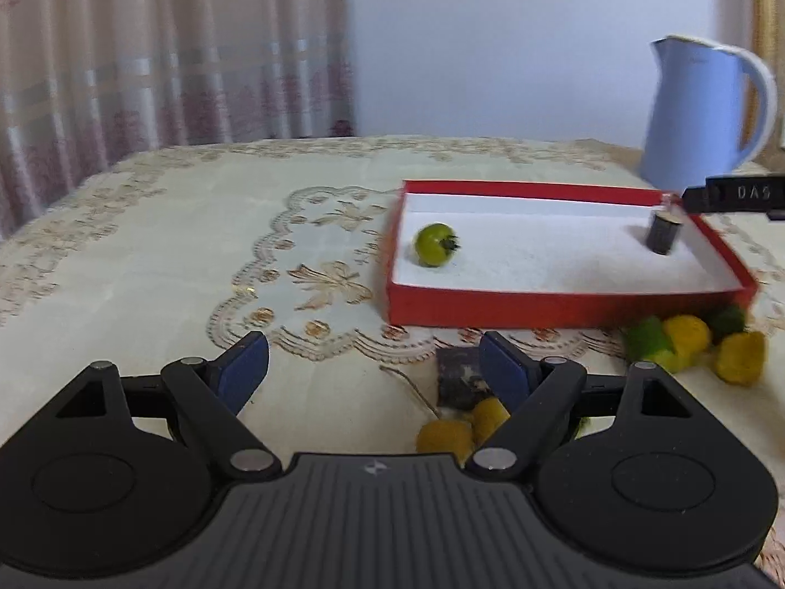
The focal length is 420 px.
1. Which half of the picture (right or left) would you mask so that the dark stubby cylinder at (x=663, y=233) stays visible?
left
2. If someone pokes the right side of the small green fruit at (x=436, y=246) from the camera's perspective, does it slide farther or closer with respect to the dark stubby cylinder at (x=663, y=233)?
farther
